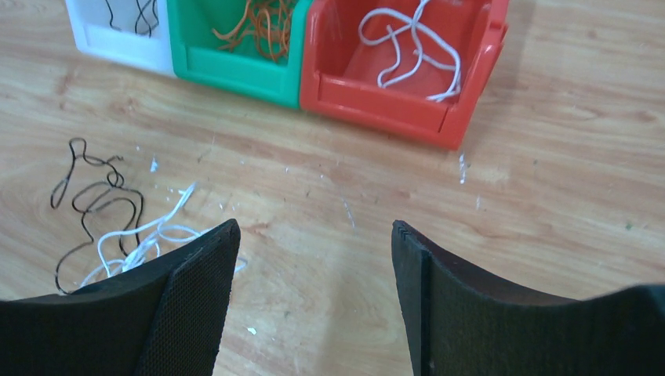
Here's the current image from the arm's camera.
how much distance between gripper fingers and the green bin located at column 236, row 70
17.4 centimetres from the fingertips.

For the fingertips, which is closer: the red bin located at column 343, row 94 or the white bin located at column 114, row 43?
My pick is the red bin.

